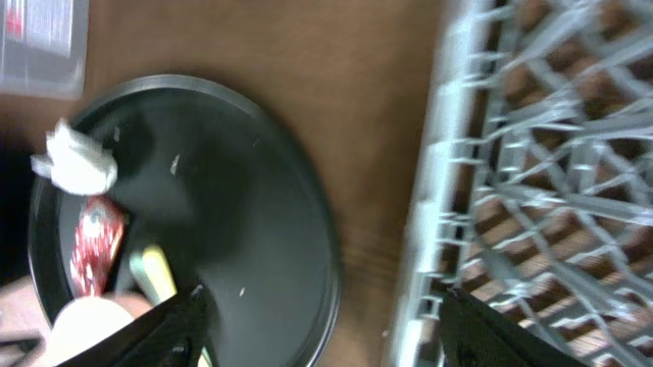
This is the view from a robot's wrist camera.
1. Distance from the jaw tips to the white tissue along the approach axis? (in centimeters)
22.9 centimeters more.
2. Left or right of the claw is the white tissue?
Should be left.
